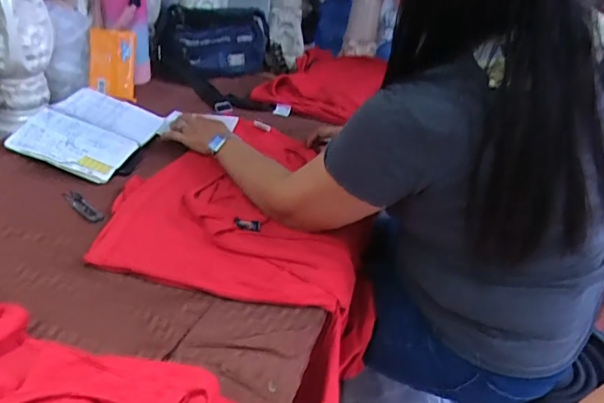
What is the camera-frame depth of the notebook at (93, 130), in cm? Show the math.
Edges: (4, 145), (163, 119)
True size across the view ≈ 29.1 cm
Apparent size = √((163 − 4)² + (145 − 119)²) = 161 px
Focal length ≈ 510 px
Distance from the camera = focal length × true size ÷ apparent size = 510 × 29.1 ÷ 161 = 92.2 cm
